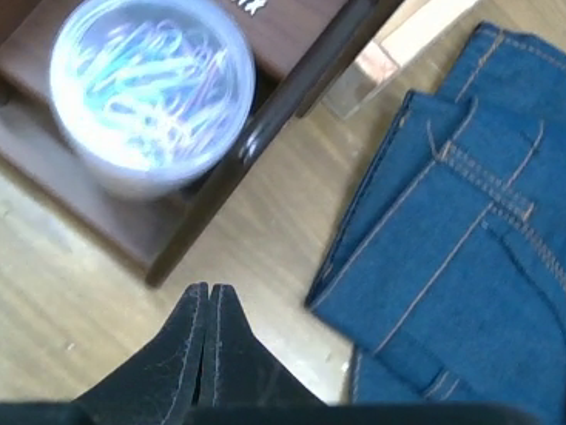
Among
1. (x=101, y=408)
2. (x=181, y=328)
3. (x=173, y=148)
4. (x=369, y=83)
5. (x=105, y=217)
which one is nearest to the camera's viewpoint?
(x=101, y=408)

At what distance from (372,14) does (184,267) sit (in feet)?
0.53

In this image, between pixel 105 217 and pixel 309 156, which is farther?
pixel 309 156

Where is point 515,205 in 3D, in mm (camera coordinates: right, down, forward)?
(118, -3, 319)

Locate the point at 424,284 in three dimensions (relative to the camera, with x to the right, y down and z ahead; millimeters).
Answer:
(71, 36, 311)

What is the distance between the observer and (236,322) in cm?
11.6

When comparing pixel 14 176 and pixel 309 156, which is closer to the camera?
pixel 14 176

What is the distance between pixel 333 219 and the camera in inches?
12.85

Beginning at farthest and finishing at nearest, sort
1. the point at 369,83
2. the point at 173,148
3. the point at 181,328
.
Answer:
the point at 369,83 > the point at 173,148 > the point at 181,328

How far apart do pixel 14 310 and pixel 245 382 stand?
233 millimetres

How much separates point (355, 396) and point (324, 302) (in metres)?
0.05

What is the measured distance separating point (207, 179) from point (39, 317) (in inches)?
5.53

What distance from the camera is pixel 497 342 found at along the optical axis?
315mm

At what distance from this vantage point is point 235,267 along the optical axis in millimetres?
310

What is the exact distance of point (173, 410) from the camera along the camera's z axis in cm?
7.6

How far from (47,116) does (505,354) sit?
251 mm

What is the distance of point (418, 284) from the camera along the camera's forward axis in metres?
0.31

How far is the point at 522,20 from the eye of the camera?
0.37m

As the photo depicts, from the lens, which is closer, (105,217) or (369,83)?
(105,217)

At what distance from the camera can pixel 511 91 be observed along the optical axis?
34.9cm

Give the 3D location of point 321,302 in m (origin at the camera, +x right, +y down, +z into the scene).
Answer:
(0.019, 0.045, 0.305)

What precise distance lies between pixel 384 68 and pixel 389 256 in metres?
0.09

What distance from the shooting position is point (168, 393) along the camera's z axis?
0.268ft
